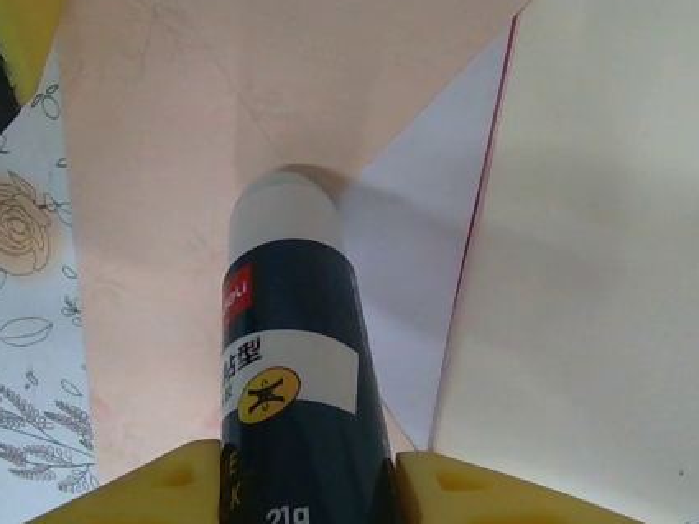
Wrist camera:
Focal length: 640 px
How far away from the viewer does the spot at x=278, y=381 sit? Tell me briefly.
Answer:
Around 8.9 cm.
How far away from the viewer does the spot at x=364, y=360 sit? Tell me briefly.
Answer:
Around 10.1 cm.
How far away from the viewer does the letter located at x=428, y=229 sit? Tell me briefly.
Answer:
Around 13.4 cm.
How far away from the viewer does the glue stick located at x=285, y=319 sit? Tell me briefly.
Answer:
Around 9.8 cm.
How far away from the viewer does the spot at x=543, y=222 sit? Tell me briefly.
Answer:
Around 12.8 cm.
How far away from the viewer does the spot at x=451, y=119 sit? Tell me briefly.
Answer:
Around 12.4 cm.
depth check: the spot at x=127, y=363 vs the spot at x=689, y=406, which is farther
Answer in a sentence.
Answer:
The spot at x=127, y=363 is the farther one.
